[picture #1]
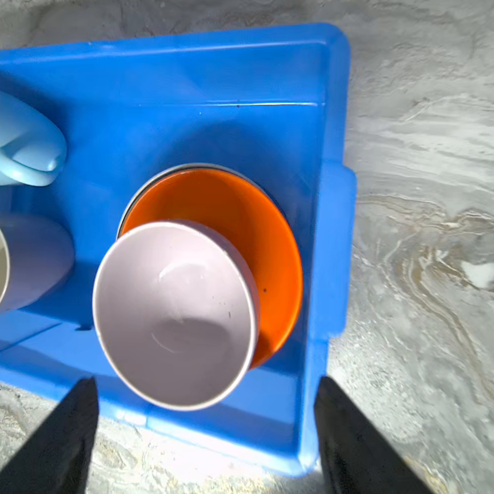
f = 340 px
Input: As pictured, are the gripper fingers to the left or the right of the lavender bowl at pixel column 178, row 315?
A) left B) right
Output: B
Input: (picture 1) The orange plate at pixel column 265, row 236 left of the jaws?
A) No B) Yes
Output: A
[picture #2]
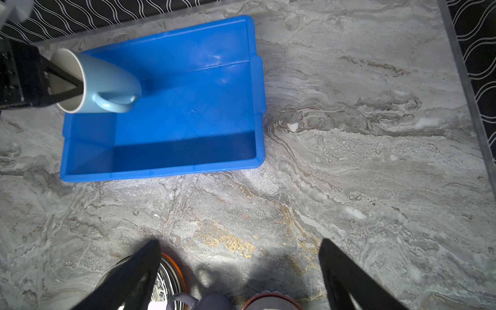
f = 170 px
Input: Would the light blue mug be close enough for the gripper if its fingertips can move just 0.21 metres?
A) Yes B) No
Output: B
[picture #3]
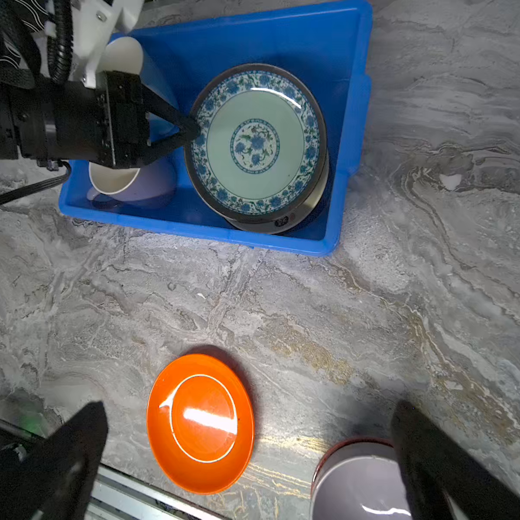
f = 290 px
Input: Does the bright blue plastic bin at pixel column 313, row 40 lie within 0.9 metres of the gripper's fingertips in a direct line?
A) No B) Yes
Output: B
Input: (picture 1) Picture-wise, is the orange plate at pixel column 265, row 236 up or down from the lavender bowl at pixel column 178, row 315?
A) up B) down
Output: A
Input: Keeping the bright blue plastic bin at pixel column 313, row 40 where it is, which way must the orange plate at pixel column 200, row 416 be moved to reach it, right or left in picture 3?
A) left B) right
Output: B
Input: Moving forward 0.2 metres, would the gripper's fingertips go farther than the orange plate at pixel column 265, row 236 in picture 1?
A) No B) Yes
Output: B
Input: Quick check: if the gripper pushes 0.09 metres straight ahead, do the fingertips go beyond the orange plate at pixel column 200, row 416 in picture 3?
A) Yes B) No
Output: B
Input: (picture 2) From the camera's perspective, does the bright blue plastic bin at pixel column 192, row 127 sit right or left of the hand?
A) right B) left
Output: B
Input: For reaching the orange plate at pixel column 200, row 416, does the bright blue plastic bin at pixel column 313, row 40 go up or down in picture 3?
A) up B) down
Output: B
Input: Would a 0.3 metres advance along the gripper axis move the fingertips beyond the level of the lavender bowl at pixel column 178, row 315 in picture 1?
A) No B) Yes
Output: B
